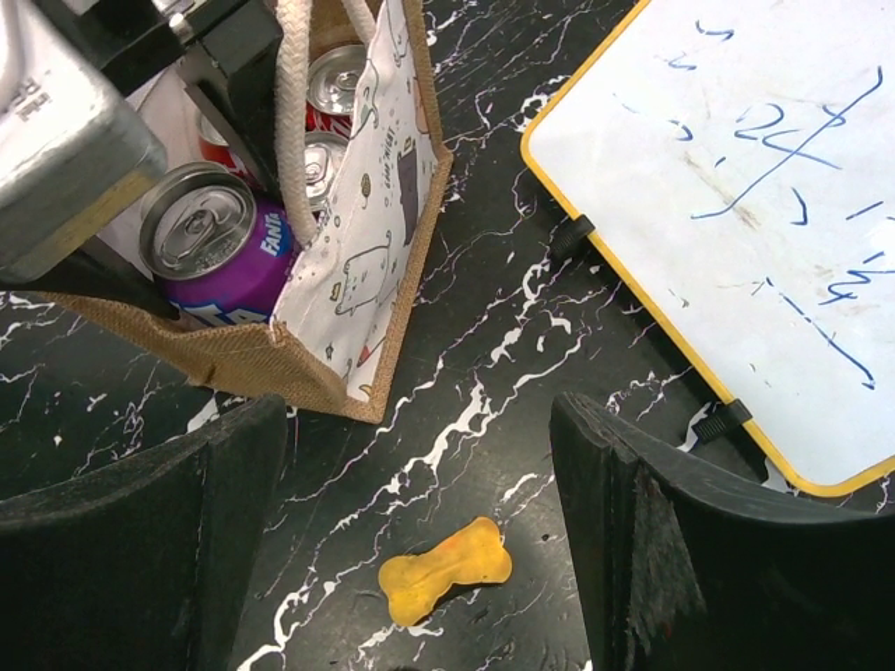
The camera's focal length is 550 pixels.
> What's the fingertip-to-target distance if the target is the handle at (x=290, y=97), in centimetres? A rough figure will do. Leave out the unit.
11
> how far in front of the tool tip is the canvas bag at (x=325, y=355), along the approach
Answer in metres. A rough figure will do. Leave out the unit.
0.09
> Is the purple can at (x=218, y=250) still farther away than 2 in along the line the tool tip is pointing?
Yes
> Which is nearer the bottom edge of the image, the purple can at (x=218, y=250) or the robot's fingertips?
The robot's fingertips
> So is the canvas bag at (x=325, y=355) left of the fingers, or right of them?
left
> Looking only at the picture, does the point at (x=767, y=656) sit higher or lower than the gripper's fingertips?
Lower
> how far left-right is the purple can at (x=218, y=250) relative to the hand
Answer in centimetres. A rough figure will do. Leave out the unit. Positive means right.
-8
